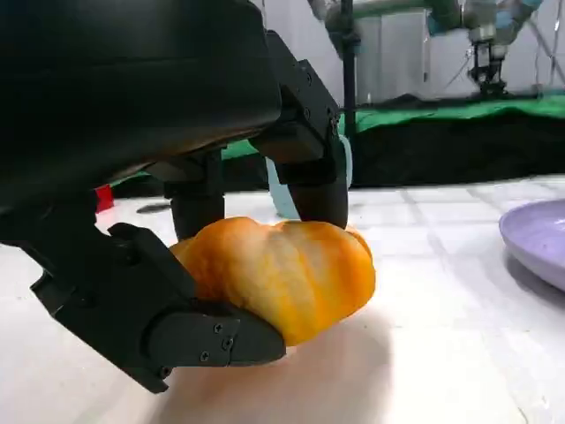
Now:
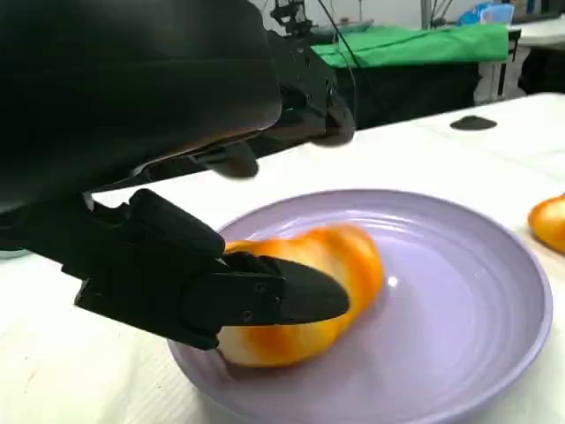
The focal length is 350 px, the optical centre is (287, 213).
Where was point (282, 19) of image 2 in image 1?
[480, 79]
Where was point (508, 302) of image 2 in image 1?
out of view
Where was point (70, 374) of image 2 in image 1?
[411, 285]
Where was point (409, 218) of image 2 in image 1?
out of view
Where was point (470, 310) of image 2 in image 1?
out of view
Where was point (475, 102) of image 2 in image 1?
out of view
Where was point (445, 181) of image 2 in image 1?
out of view
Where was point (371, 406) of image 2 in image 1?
out of view
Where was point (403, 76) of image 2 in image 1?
out of view
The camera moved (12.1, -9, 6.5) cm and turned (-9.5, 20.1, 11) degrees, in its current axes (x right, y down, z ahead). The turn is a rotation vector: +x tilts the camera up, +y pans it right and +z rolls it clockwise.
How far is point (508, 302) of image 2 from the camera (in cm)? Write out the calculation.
Same point in image 1: out of view, so can't triangulate
Depth by eye: about 17.5 cm
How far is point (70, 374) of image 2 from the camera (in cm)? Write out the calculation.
Same point in image 1: (411, 285)
Lens distortion: small
Corrected for the turn = (411, 285) rotated by (9.5, -20.1, -11) degrees = (288, 212)
Parallax in x = 288 - 70 = 218 px
Pixels from centre = 288 - 287 = 1 px
Depth = (focal length * move right - pixels from centre * move ahead) / parallax = (350 * 12.1 - 1 * 6.5) / 218 = (4235 - 6.5) / 218 = 4228.5 / 218 = 19.4 cm
